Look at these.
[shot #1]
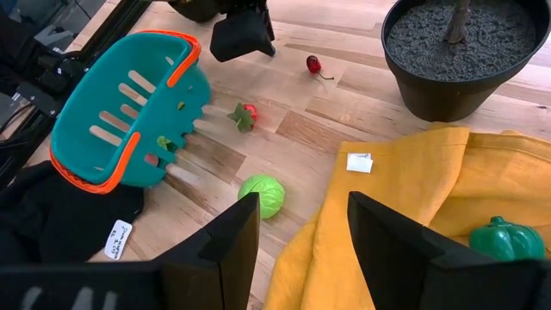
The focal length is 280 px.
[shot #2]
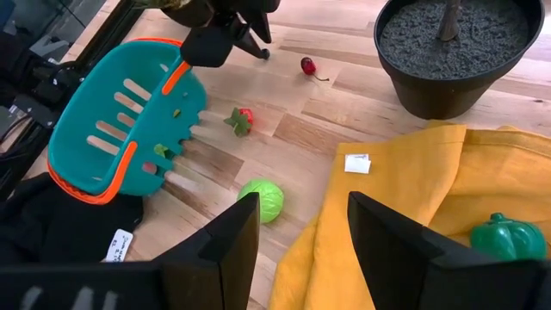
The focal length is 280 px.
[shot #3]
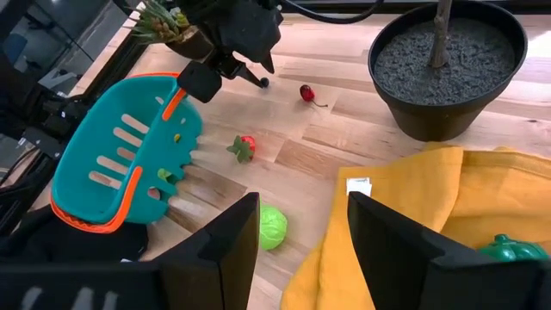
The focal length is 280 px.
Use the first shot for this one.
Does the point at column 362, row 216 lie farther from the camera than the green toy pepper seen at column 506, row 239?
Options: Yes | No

No

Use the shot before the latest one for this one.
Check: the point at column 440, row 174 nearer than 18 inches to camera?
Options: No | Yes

Yes

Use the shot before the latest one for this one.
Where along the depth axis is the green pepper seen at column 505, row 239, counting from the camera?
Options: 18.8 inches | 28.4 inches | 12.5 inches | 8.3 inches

8.3 inches

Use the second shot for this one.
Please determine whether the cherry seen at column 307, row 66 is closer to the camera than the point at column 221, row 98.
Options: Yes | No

Yes

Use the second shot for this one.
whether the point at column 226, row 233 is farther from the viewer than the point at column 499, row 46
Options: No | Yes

No

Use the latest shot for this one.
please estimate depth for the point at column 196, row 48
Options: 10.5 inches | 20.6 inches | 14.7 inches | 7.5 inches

20.6 inches

